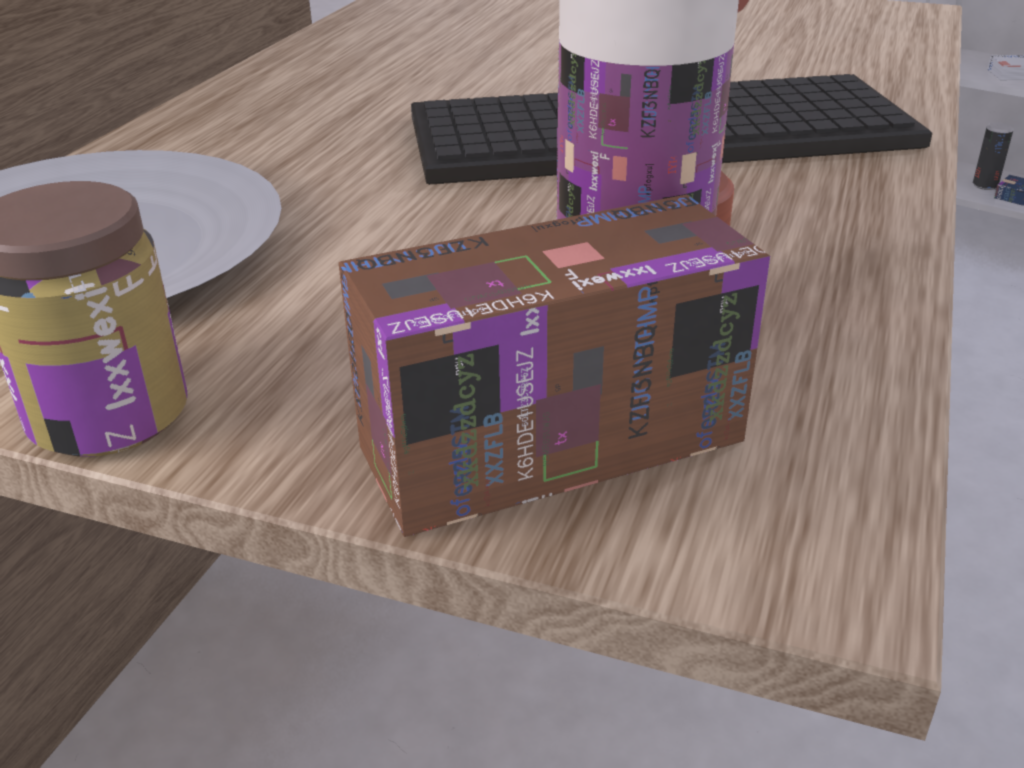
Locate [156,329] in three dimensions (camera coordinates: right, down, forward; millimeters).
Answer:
(-152, -23, 449)

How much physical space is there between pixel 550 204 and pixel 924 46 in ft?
1.579

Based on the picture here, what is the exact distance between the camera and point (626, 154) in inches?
17.68

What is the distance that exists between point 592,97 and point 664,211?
57mm

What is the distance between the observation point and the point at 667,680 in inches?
46.56

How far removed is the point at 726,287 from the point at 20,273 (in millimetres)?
275

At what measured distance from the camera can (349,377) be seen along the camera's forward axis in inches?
20.09

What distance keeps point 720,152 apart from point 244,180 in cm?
33.3

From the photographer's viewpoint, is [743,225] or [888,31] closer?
[743,225]

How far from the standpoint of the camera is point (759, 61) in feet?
3.007

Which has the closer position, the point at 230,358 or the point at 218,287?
the point at 230,358

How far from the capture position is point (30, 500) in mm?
477

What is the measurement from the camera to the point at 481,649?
1224 mm

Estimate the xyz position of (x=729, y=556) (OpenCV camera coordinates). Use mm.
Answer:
(84, 67, 404)

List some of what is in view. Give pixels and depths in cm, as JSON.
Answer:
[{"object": "keyboard", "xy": [751, 128], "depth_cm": 73.5}]

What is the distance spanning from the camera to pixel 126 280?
16.73 inches

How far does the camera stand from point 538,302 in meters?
0.382
